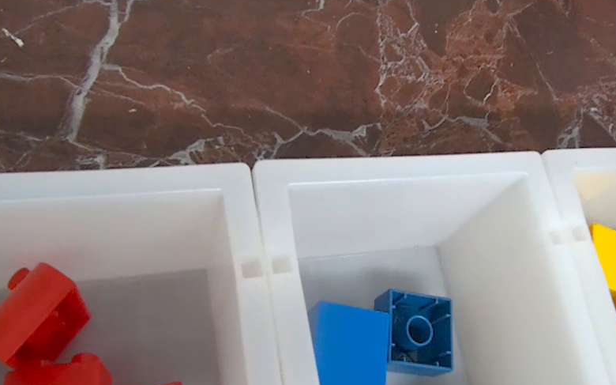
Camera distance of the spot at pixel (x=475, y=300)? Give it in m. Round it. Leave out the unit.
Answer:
0.25
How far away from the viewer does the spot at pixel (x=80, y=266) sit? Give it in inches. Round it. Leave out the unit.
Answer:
8
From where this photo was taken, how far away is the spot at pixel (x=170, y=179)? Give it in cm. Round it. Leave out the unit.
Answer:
18
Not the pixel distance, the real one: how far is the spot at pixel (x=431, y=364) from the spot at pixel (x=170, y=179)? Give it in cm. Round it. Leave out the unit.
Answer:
14
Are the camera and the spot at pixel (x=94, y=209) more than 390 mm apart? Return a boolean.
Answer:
False
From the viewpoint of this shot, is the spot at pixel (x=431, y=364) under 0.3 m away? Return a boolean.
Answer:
True
